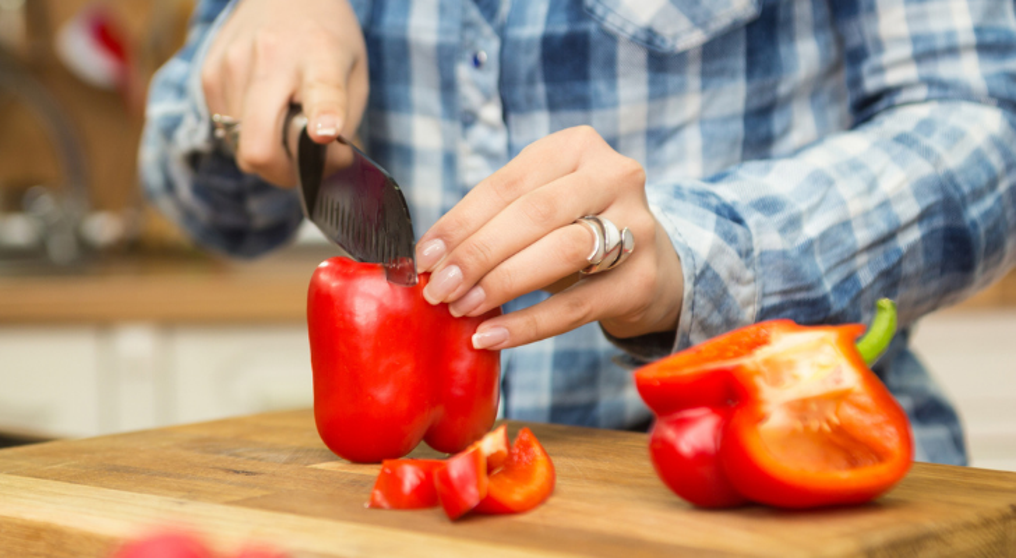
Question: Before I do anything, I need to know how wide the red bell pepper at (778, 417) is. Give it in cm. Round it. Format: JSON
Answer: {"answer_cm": 8}

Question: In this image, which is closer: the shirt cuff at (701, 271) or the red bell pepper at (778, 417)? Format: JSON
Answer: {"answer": "red bell pepper"}

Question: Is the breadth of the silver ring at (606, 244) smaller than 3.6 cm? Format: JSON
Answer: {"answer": true}

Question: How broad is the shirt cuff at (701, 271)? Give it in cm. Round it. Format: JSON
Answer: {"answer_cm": 6}

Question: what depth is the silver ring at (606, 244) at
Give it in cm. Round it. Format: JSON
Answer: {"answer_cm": 54}

